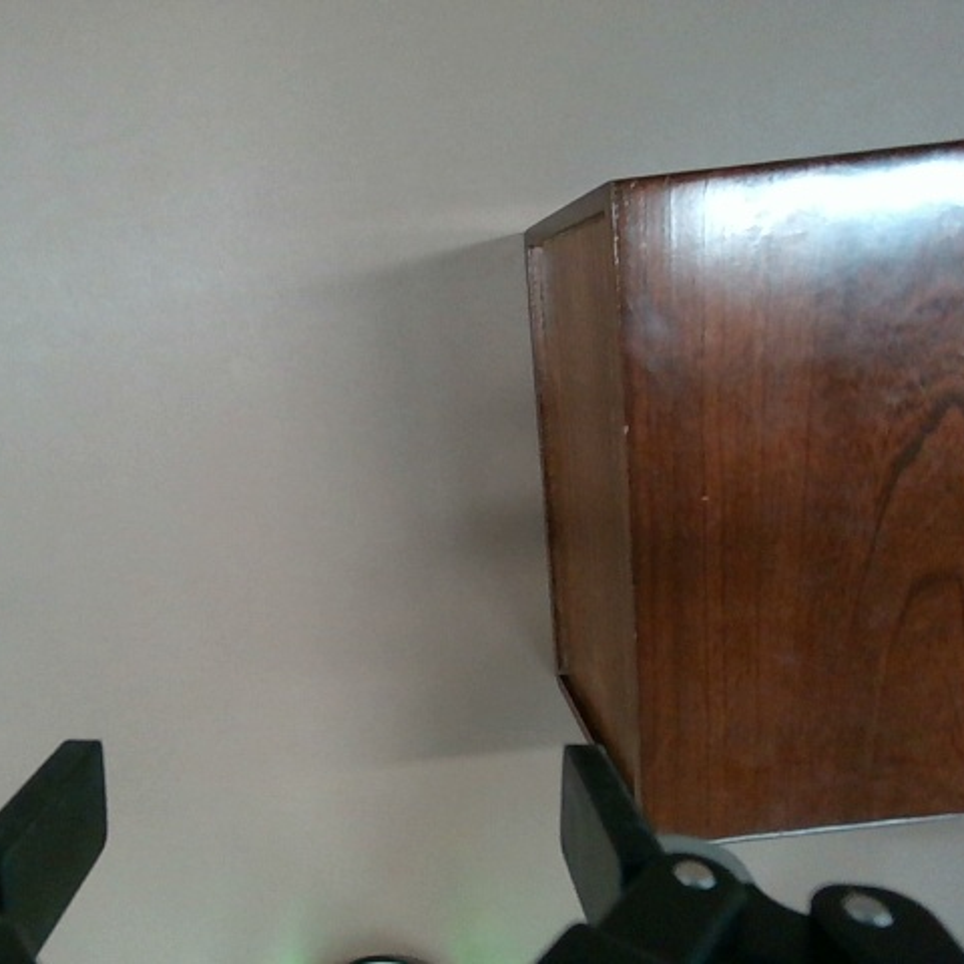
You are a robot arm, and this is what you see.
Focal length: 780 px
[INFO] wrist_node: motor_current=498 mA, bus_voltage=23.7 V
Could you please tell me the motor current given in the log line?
The motor current is 498 mA.
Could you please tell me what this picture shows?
A glossy reddish-brown wooden box-like object stands out against a plain pale surface, with black gripper parts along the bottom of the view.
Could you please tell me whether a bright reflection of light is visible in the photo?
Yes, there is a bright reflection.
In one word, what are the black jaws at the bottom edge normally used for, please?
Gripping
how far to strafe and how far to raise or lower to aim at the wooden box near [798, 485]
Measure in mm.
right by 212 / up by 46
